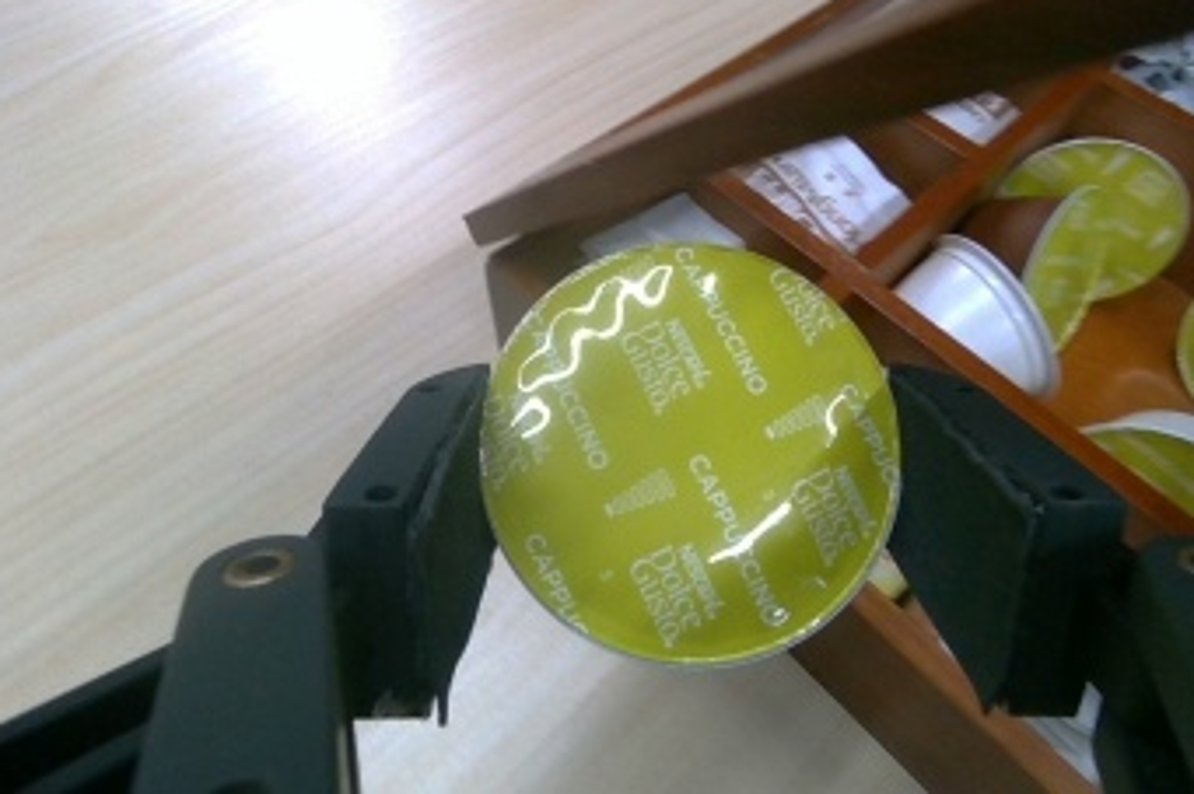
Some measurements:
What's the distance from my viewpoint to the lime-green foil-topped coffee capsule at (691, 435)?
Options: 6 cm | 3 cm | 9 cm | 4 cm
9 cm

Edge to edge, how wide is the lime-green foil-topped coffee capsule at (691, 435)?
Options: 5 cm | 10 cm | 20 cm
5 cm

